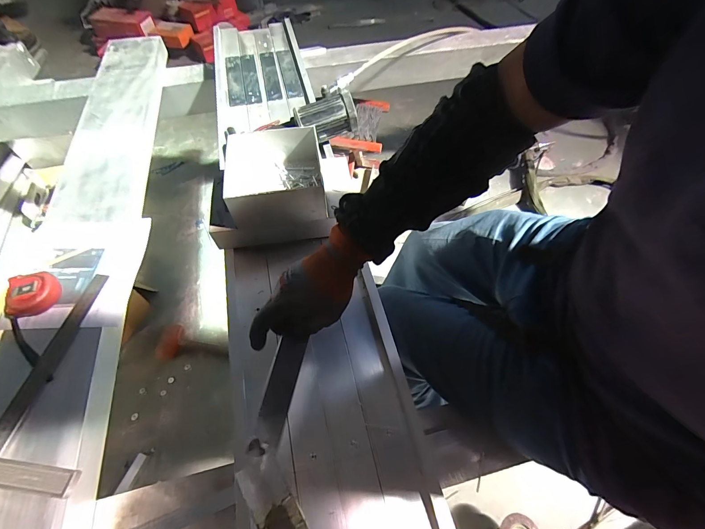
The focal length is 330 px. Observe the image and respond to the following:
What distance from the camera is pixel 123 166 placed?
0.718 metres

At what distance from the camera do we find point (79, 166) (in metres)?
0.704

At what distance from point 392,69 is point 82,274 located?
102.2cm

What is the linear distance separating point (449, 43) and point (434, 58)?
0.237ft

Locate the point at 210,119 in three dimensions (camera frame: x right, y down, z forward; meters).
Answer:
(-0.733, -0.754, 1.695)

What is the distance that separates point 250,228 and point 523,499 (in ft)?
3.239

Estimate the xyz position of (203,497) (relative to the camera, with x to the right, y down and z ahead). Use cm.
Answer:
(-19.5, 30.6, 43.0)

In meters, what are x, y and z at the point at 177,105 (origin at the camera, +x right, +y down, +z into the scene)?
(-0.551, -0.503, 1.033)

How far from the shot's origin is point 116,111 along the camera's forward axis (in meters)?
0.803

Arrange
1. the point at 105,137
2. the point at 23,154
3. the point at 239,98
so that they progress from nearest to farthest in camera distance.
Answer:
the point at 105,137 → the point at 239,98 → the point at 23,154

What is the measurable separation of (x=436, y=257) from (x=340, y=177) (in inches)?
30.88

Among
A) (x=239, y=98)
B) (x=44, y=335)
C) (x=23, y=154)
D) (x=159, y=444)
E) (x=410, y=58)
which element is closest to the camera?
(x=44, y=335)

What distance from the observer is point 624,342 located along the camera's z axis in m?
0.264

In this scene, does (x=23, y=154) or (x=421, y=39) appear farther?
(x=23, y=154)

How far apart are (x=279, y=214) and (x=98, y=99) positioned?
0.744 metres

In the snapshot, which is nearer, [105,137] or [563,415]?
[563,415]

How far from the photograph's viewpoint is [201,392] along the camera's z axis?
98.8 centimetres

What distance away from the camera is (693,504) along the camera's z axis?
11.07 inches

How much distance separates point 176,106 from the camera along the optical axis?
3.395 ft

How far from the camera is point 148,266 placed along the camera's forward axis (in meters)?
1.233

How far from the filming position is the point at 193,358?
102.5 cm

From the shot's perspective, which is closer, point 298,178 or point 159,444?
point 298,178

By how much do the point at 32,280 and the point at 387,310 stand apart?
56.6 cm
